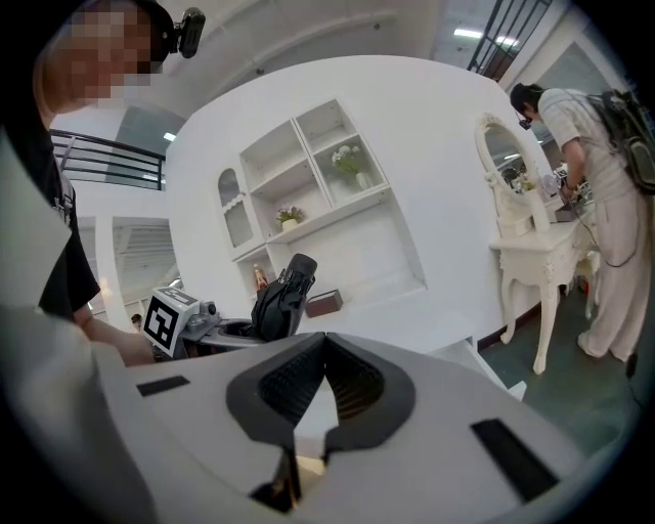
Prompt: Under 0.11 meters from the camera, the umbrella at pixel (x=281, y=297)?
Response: No.

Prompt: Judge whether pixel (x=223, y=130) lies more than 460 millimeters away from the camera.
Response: Yes.

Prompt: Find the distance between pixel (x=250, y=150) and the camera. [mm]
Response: Roughly 837 millimeters from the viewpoint.

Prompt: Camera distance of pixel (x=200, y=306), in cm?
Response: Roughly 18.7 centimeters.

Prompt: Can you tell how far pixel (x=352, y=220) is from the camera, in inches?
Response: 36.8 inches or so.

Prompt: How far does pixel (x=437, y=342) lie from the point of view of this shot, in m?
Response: The camera is 0.343 meters from pixel (x=437, y=342).

